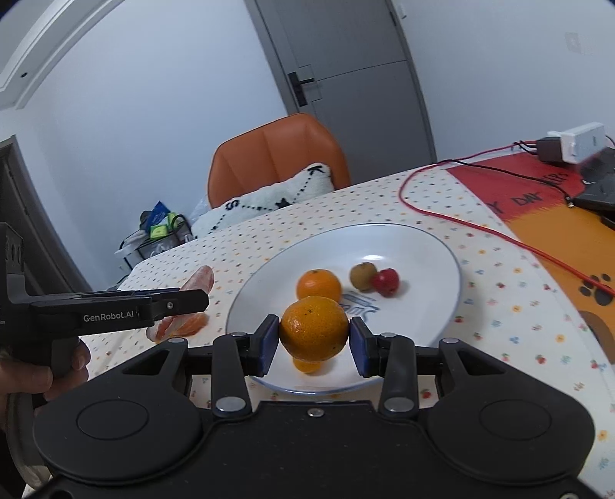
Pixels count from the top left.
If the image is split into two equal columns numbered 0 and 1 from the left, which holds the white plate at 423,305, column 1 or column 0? column 1
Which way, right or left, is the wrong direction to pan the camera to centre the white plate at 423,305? left
